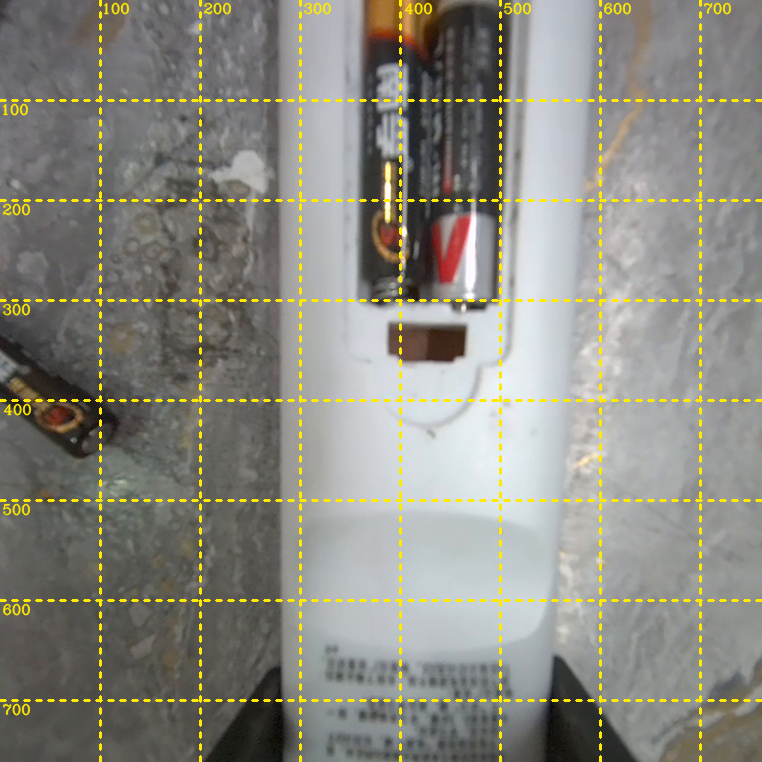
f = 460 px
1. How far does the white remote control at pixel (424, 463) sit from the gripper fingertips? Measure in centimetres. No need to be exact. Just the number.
5
